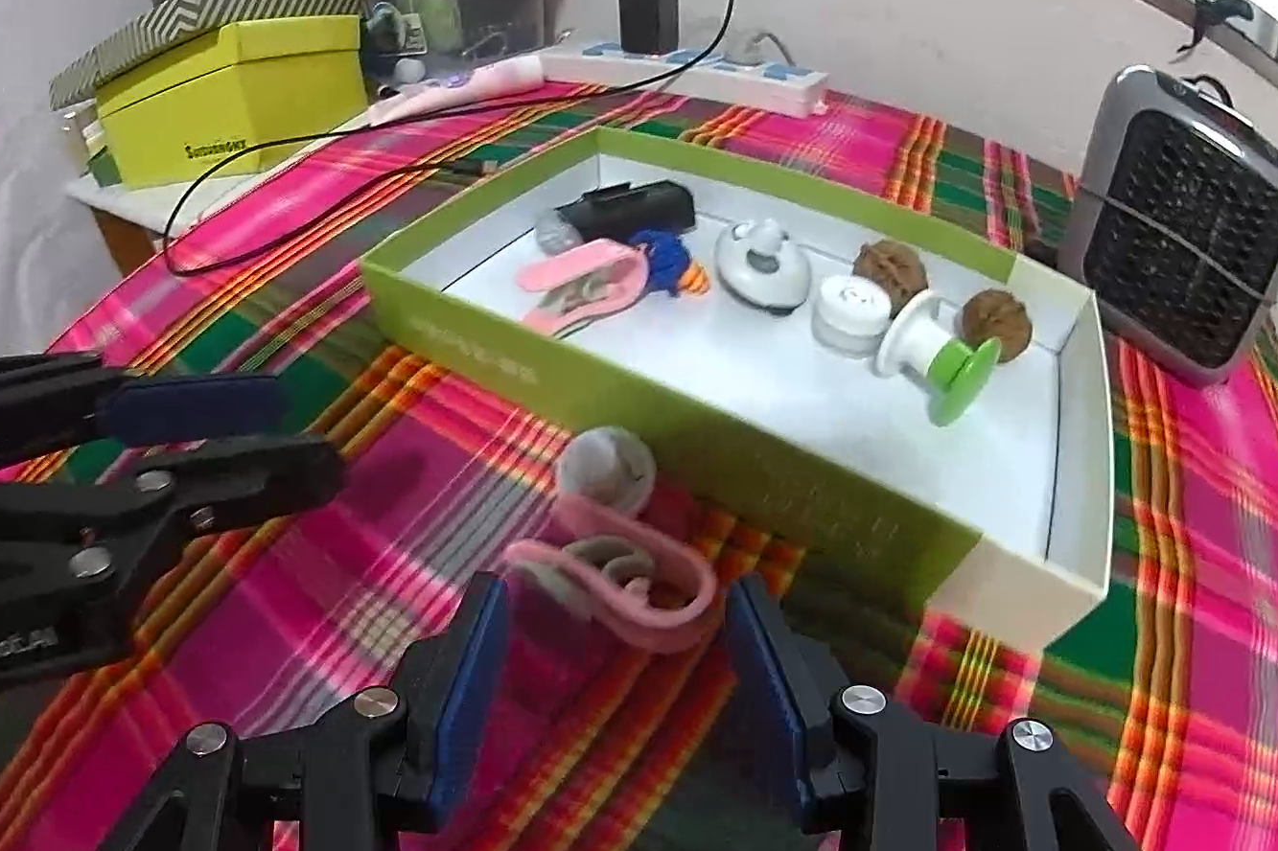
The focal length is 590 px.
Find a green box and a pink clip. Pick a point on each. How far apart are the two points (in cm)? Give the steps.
Green box: pixel (906, 551), depth ≈ 12.3 cm
Pink clip: pixel (597, 279), depth ≈ 20.0 cm
Gap across the image ≈ 11.0 cm
Depth gap = 20.0 − 12.3 = 7.7 cm
Straight-line distance = √(gap across the image² + depth gap²) = √(11.0² + 7.7²) = 13.4 cm
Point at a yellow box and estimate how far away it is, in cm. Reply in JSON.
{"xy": [245, 84], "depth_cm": 31.4}
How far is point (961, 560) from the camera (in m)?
0.114
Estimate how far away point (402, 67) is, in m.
0.488
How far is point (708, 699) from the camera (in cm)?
12.3
